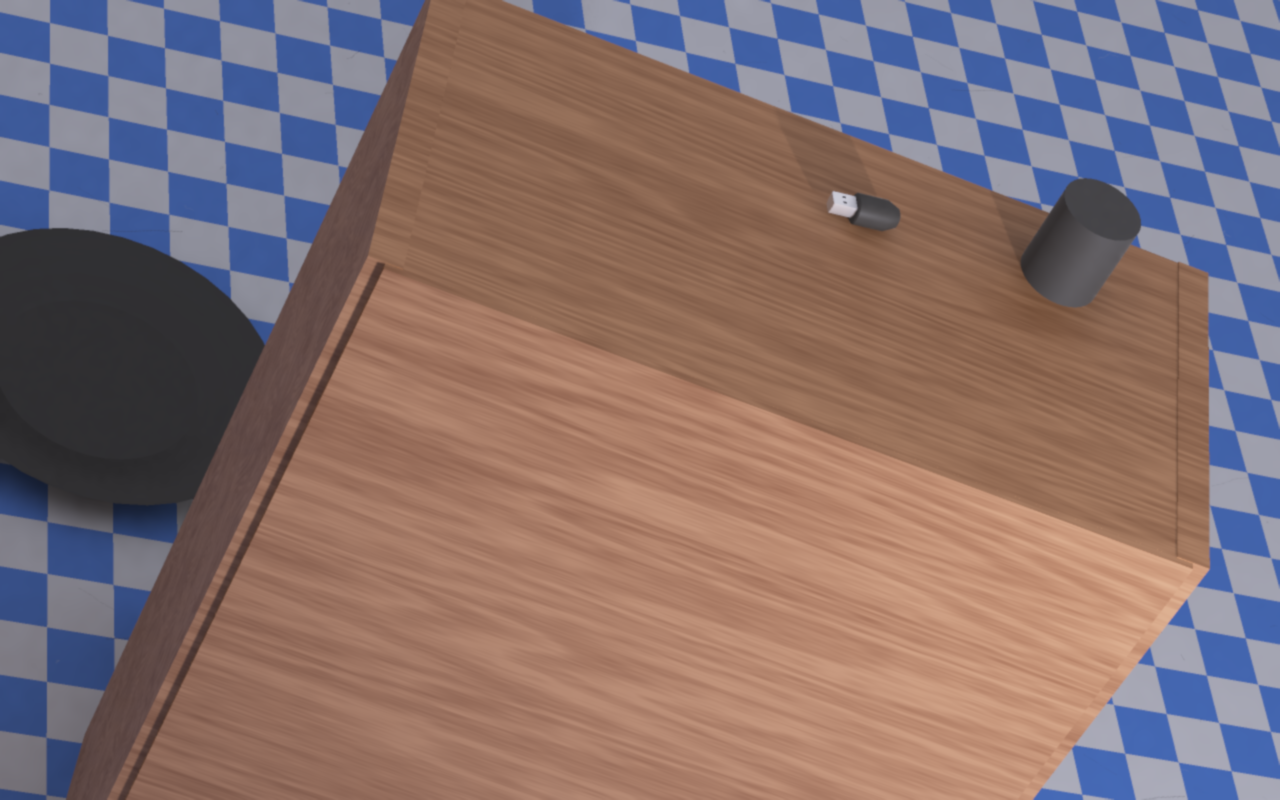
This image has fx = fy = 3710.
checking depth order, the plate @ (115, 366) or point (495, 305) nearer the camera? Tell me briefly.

Looks like point (495, 305).

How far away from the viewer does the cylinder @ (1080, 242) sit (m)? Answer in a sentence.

It's 1.71 m away.

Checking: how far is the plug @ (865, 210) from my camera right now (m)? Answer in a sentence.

Its depth is about 1.71 m.

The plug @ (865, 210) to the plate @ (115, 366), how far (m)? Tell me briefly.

About 0.75 m apart.

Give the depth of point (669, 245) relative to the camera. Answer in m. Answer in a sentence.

That's 1.66 m.

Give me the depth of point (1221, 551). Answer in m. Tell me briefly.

Estimated at 2.61 m.

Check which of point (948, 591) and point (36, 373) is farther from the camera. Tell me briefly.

Looks like point (36, 373).

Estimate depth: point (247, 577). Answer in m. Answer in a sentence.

The camera is 1.72 m from point (247, 577).

